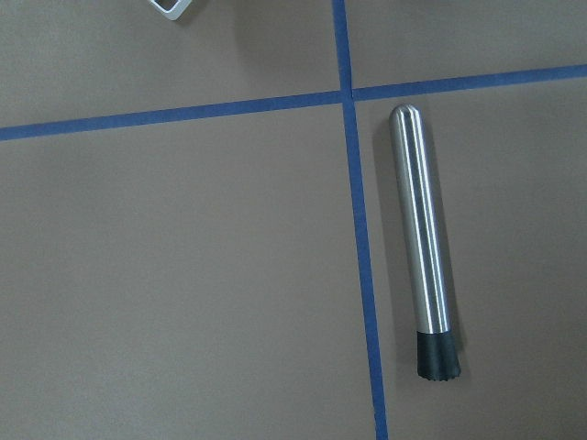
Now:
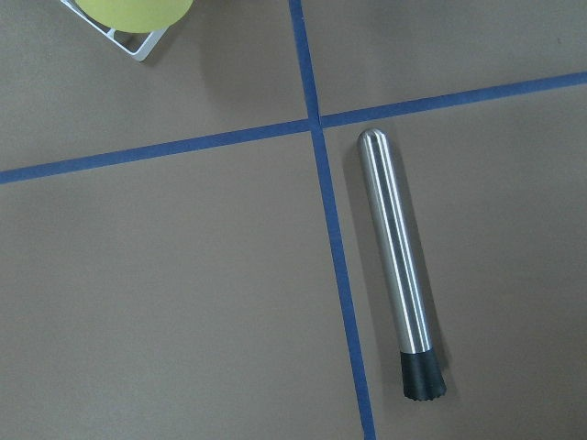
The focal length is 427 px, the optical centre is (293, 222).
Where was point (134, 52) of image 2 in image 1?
[168, 10]
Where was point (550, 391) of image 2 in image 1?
[563, 380]
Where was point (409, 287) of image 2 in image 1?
[431, 267]
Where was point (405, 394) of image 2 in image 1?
[419, 373]
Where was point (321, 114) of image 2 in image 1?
[354, 86]
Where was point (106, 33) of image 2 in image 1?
out of view
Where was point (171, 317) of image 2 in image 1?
[190, 282]
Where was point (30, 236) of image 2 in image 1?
[52, 192]
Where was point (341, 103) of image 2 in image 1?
[375, 76]
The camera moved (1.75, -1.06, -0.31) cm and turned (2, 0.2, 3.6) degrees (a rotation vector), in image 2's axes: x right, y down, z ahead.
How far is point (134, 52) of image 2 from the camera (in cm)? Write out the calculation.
Same point in image 1: (168, 10)
Lens distortion: small
With the camera's turn undone = (168, 10) rotated by (-2, -0.2, -3.6) degrees = (156, 36)
Shift in x = 156 - 134 = 22 px
Pixels from centre = 156 - 293 = -137 px
Depth = (focal length * move right - pixels from centre * move ahead) / shift = (427 * 1.75 - (-137) * (-0.31)) / 22 = (747.25 - 42.47) / 22 = 704.78 / 22 = 32.0 cm
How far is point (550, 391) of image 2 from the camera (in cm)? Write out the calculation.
Same point in image 1: (563, 380)
Lens distortion: small
With the camera's turn undone = (563, 380) rotated by (-2, -0.2, -3.6) degrees = (574, 379)
Shift in x = 574 - 550 = 24 px
Pixels from centre = 574 - 293 = 281 px
Depth = (focal length * move right - pixels from centre * move ahead) / shift = (427 * 1.75 - 281 * (-0.31)) / 24 = (747.25 - (-87.11)) / 24 = 834.36 / 24 = 34.8 cm
